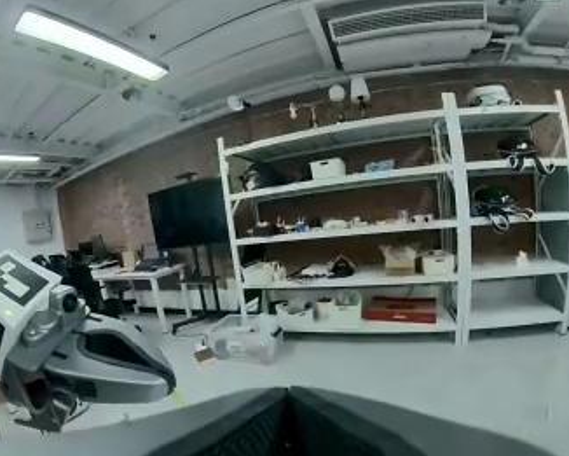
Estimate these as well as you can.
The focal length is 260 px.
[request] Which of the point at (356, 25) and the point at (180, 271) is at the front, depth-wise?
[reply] The point at (356, 25) sits closer.
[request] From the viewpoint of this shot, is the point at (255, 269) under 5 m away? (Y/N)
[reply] Y.
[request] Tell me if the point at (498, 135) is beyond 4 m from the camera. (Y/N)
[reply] N.
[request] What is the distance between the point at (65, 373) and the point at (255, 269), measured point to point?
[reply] Around 2.20 m, point to point.
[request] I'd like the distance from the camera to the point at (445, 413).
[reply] Around 1.10 m.
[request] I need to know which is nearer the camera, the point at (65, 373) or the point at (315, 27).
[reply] The point at (65, 373) is closer.
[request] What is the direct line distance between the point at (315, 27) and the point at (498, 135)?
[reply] Looks like 1.90 m.
